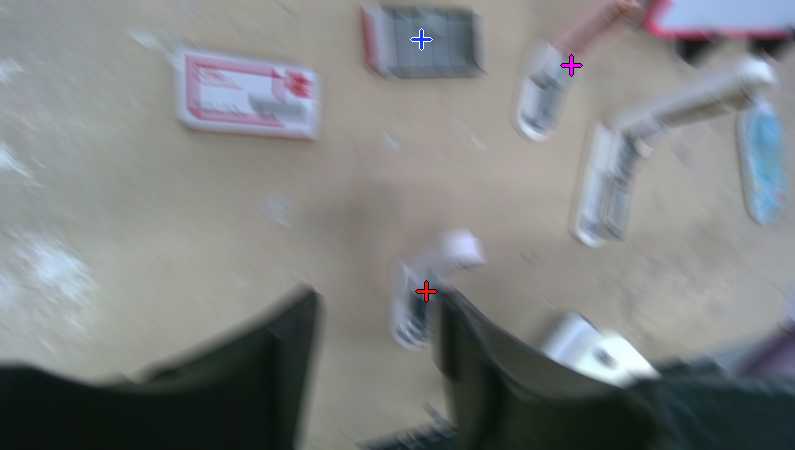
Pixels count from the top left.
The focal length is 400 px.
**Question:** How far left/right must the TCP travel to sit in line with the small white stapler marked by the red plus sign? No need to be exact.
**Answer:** For the small white stapler marked by the red plus sign: 1 inch right.

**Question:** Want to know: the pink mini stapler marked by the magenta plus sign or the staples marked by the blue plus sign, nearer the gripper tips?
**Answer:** Closer one's the staples.

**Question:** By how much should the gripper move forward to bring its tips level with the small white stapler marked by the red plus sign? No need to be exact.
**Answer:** 3 inches more.

